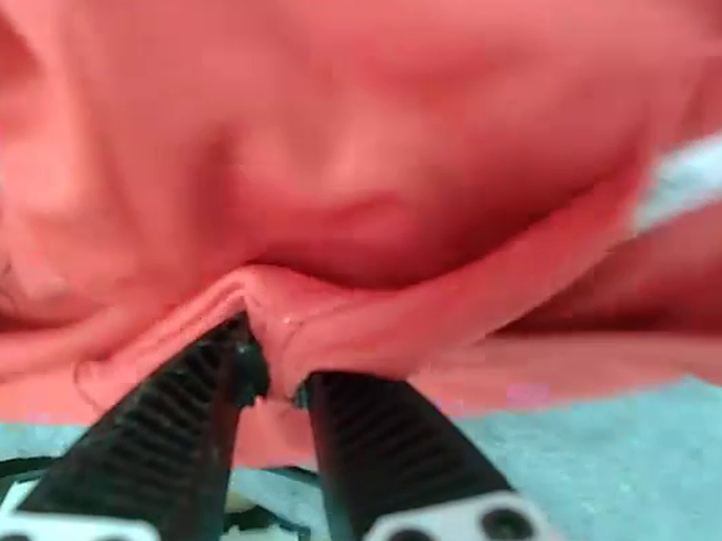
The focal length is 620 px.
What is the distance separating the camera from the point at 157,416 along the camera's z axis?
0.10m

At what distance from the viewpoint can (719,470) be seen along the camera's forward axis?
0.16m

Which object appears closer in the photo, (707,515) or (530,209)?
(530,209)

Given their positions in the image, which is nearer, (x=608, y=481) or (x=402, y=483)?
(x=402, y=483)

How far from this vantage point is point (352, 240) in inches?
5.20

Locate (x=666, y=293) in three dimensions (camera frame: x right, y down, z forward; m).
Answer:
(0.060, 0.004, 0.126)

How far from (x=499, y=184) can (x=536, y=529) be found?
6.4 centimetres

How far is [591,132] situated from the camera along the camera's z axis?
4.34 inches

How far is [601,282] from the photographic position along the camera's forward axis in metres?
0.13

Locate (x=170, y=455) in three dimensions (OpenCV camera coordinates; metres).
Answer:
(-0.028, 0.027, 0.090)

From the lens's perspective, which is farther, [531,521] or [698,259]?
[698,259]

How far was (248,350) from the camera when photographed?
0.12 m

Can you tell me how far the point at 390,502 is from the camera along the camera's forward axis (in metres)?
0.08

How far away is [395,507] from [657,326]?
75 mm

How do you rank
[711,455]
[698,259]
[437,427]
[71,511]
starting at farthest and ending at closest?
1. [711,455]
2. [698,259]
3. [437,427]
4. [71,511]

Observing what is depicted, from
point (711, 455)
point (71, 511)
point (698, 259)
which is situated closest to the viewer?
point (71, 511)

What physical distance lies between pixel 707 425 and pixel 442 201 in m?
0.08

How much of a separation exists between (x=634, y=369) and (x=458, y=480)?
0.06m

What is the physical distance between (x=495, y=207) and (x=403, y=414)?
46 mm

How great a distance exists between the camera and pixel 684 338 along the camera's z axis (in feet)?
0.41

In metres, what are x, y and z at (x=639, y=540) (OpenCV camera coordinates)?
(0.079, 0.077, 0.186)

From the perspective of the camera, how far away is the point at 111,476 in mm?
85

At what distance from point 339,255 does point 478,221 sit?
0.100ft
